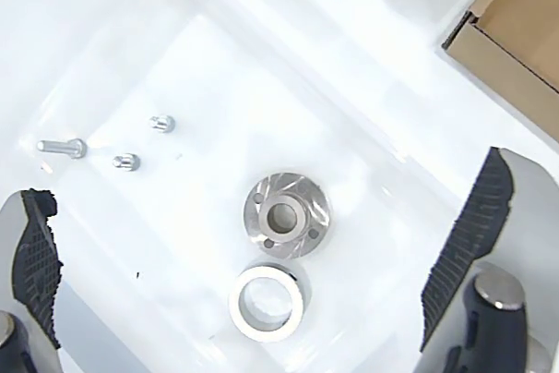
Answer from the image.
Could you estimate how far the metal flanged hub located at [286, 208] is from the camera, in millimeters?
~282 mm

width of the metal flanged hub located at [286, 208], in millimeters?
~57 mm

